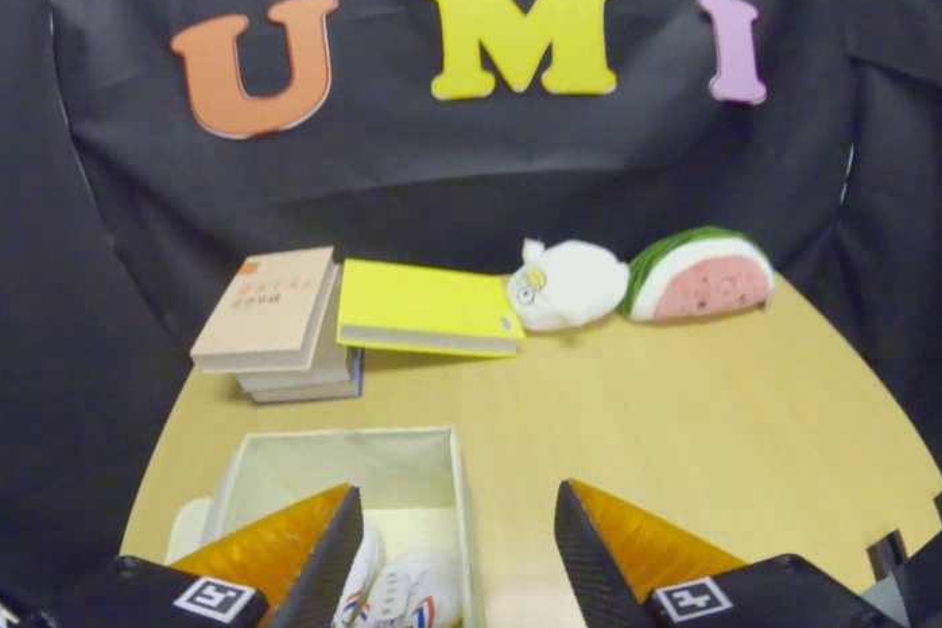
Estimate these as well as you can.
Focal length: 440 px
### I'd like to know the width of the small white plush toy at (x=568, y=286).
It's about 182 millimetres across.

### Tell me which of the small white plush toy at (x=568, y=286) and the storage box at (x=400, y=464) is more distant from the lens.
The small white plush toy, it's more distant.

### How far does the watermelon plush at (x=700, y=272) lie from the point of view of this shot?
579 millimetres, roughly.

